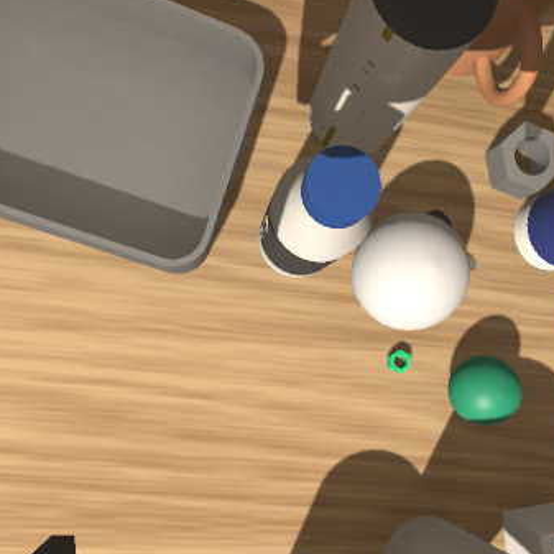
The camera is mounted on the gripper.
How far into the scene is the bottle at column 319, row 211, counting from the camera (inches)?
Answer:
Approximately 8 in
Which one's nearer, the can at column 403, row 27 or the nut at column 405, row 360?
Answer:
The can
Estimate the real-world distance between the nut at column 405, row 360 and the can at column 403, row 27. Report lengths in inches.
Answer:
Approximately 7 in
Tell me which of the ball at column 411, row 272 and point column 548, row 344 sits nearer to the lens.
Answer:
The ball at column 411, row 272
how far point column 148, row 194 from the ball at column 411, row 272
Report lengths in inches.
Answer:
Approximately 6 in
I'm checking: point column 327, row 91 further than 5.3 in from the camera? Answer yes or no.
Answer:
Yes
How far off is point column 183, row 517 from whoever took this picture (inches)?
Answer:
Approximately 12 in
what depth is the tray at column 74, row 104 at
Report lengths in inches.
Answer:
Approximately 12 in
